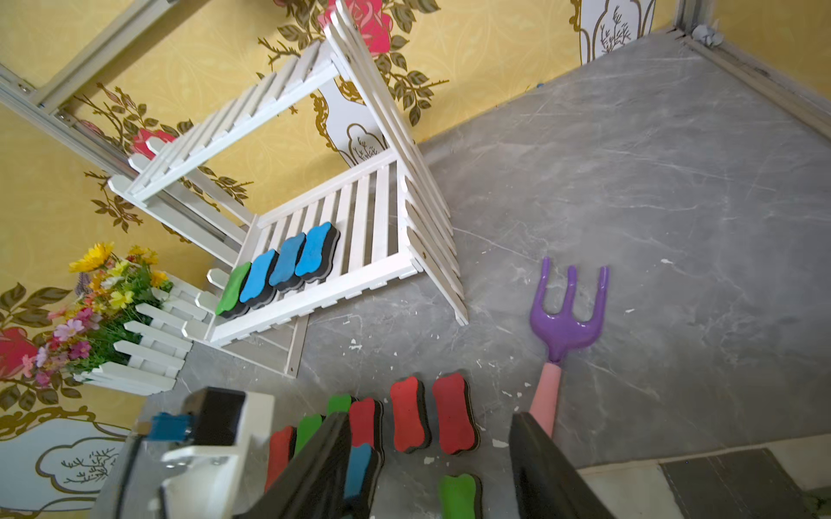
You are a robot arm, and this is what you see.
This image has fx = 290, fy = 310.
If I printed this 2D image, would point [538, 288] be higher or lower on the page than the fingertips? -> Higher
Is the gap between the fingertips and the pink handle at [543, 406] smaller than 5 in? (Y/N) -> N
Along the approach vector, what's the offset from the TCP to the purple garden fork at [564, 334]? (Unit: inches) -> ~7.3 in
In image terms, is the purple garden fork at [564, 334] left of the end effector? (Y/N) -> N
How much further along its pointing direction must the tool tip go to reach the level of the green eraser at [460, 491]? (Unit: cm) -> ~9.0 cm
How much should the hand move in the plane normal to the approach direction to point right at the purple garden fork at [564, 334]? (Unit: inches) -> 5.8 in to the right / 4.6 in down
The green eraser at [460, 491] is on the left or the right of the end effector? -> Right
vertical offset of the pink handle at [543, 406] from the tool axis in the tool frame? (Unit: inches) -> 6.0 in down
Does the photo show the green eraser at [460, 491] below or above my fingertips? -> Below
